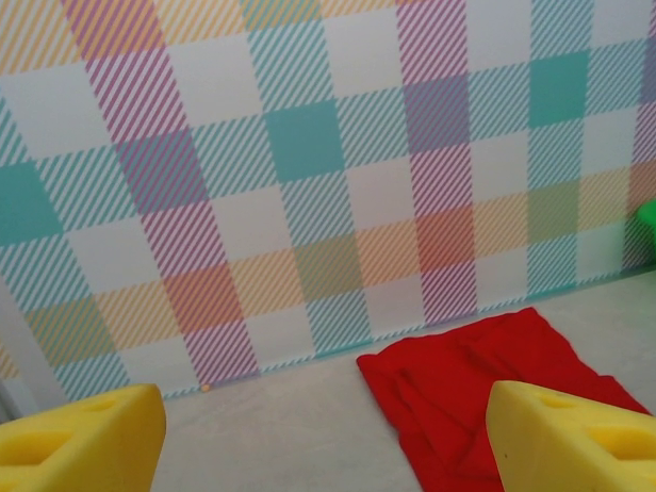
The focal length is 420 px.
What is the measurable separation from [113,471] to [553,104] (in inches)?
25.52

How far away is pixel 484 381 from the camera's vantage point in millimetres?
486

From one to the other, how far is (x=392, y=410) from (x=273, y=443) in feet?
0.46

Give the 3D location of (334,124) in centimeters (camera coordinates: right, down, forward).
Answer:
(0.8, -15.0, 51.6)

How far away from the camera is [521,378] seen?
483mm

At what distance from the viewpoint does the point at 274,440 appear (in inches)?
18.71

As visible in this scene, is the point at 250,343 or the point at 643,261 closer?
the point at 250,343

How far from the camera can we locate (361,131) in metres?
0.53

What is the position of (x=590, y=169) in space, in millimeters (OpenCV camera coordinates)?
(387, -112, 618)

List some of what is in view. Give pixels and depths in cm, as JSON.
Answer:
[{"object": "t-shirt", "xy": [455, 380], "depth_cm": 49.0}]

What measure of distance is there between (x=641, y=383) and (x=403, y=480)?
0.29 metres

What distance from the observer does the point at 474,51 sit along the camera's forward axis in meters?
0.52

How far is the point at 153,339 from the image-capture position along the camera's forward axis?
560mm

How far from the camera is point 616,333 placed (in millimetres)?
543

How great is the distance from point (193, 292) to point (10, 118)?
0.918 ft

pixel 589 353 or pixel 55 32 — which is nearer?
pixel 55 32

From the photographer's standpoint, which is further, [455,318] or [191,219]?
[455,318]

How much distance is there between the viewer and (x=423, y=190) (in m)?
0.57
